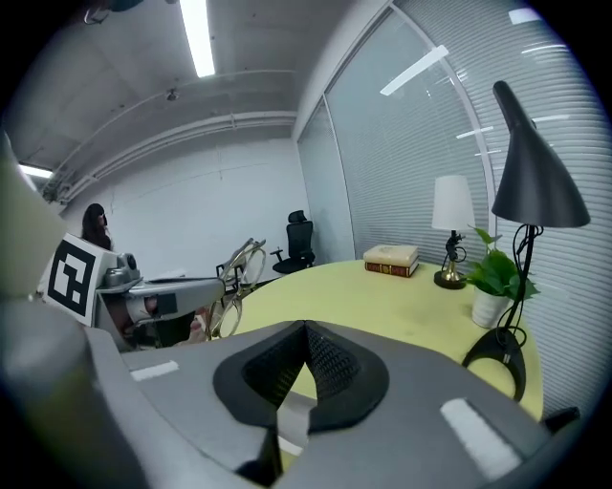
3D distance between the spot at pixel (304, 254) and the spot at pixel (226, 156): 2.2m
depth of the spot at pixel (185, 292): 0.1m
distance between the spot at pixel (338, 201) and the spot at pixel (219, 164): 2.1m
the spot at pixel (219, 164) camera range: 2.1m
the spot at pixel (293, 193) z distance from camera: 2.4m
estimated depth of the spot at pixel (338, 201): 1.5m
